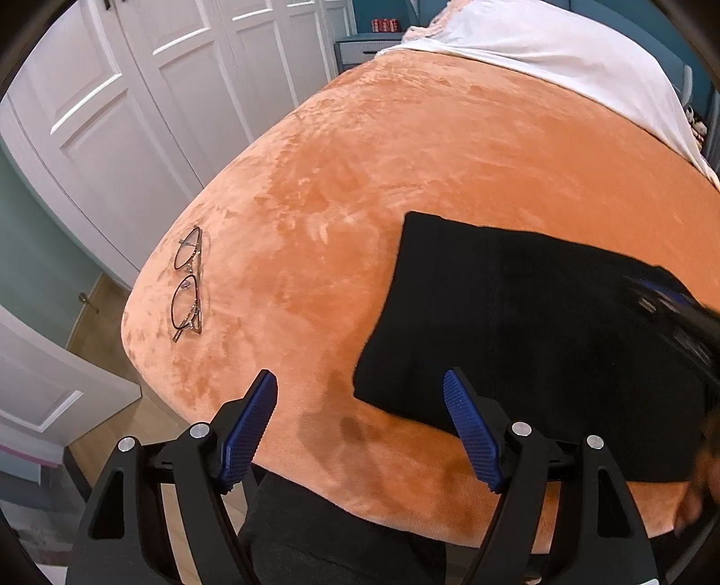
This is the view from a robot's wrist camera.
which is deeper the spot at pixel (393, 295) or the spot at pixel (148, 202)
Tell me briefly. The spot at pixel (148, 202) is farther.
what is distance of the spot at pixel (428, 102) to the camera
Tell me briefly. Looks like 16.2 inches.
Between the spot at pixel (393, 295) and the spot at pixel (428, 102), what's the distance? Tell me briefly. About 17.0 inches apart.
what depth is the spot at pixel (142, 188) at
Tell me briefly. It's about 24.6 inches away.
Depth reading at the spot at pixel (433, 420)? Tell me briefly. That's 6.4 inches.
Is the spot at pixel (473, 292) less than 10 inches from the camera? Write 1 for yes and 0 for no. 1
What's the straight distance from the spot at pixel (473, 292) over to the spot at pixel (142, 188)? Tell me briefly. approx 37.6 inches
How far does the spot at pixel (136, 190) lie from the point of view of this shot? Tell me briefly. The spot at pixel (136, 190) sits about 23.9 inches away.
